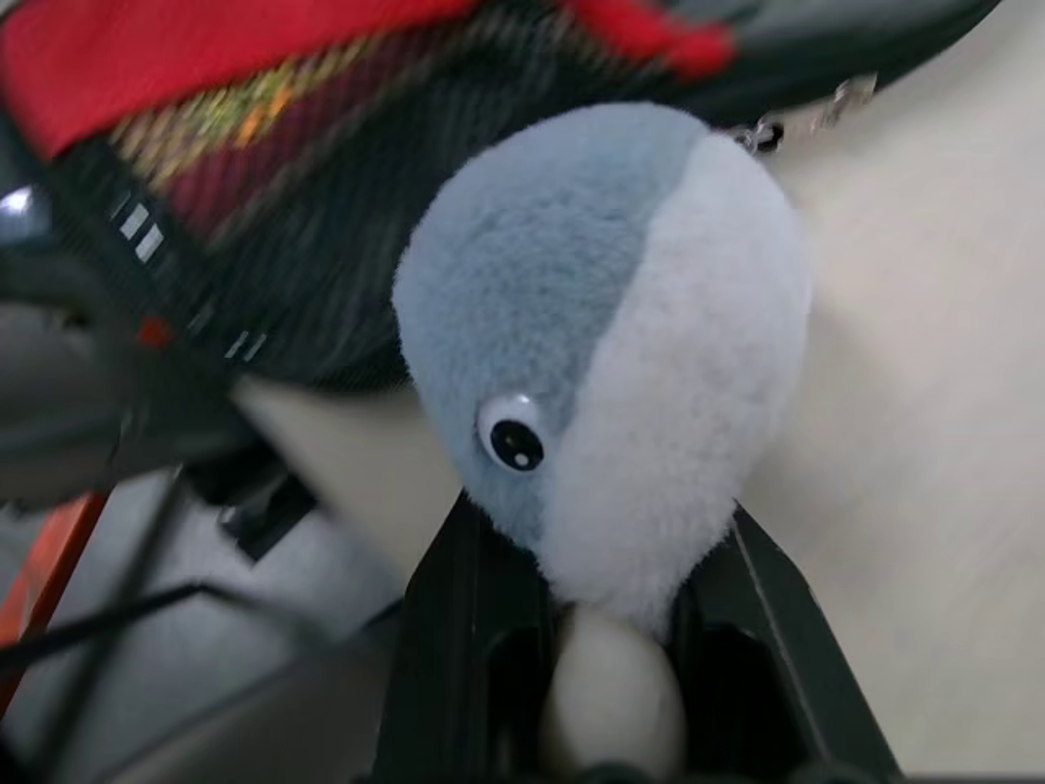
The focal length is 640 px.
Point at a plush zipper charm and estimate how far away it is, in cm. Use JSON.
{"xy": [613, 350], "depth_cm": 6.0}
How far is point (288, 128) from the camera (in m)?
0.14
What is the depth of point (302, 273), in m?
0.14
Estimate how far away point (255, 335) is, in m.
0.14
